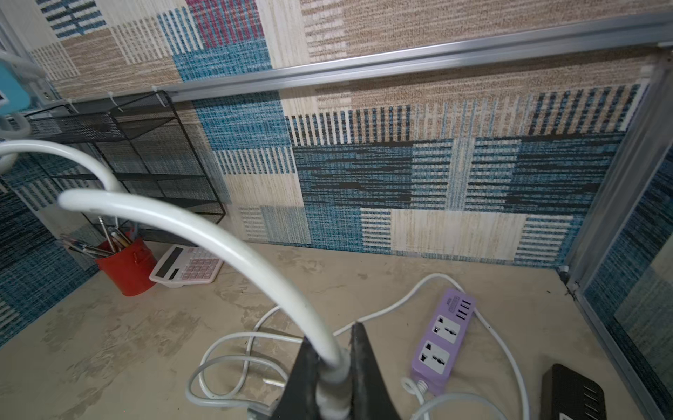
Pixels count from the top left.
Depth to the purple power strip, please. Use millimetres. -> The depth of the purple power strip is 339 millimetres.
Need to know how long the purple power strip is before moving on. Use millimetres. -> Lengthwise, the purple power strip comes in at around 158 millimetres.
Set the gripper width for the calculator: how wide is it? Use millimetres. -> Side to side, the width of the calculator is about 153 millimetres.
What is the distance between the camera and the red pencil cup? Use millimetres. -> The camera is separated from the red pencil cup by 540 millimetres.
